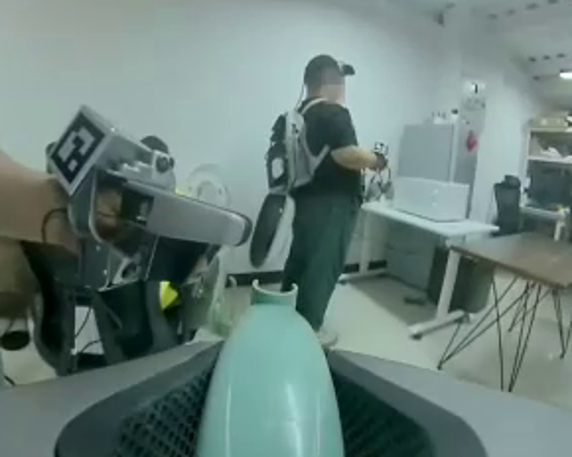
Measured from the camera, the closer of the spot at pixel (505, 345) and the spot at pixel (494, 40) is the spot at pixel (505, 345).
Measured from the camera, the closer of the spot at pixel (545, 241) and the spot at pixel (367, 278) is the spot at pixel (545, 241).
Measured from the camera, the closer of the spot at pixel (411, 261) and the spot at pixel (152, 77) is the spot at pixel (152, 77).
Seen from the camera, the spot at pixel (513, 117) lies at a depth of 4.10 m.
The spot at pixel (545, 241) lies at a distance from the spot at pixel (505, 345) of about 0.90 m.
